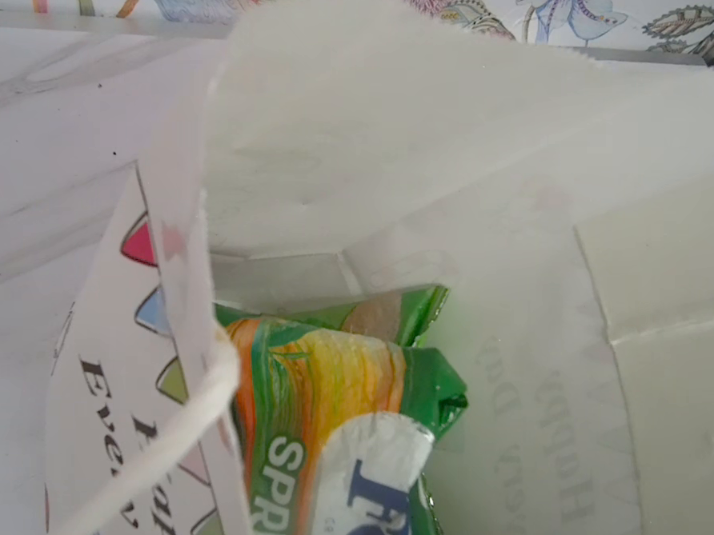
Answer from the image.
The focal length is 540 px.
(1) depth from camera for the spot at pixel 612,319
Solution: 20.0 centimetres.
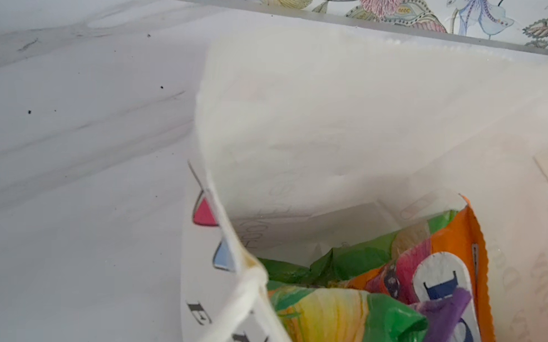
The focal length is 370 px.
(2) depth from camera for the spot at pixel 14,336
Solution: 28.3 centimetres.
